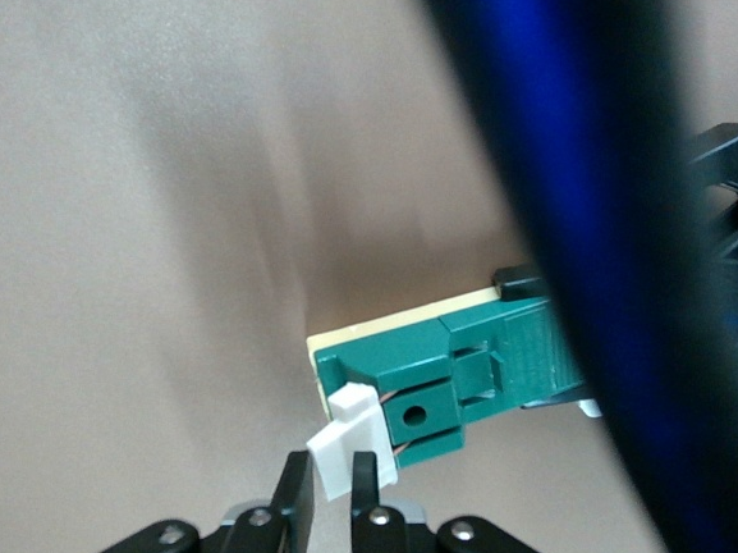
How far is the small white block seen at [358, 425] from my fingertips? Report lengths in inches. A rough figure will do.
Distance from the claw tips to the small white block seen at [358, 425] is estimated at 1 in.

